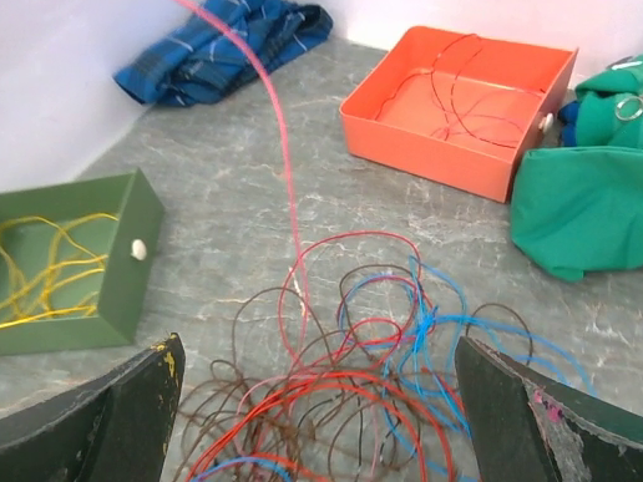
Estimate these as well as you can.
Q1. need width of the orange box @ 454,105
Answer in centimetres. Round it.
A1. It's about 20 cm across.

